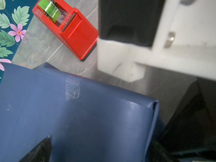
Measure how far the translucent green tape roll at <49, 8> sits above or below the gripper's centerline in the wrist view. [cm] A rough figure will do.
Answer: 12 centimetres up
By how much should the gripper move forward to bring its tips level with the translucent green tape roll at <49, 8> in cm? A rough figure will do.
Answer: 17 centimetres
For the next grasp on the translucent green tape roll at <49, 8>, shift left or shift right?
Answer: Left
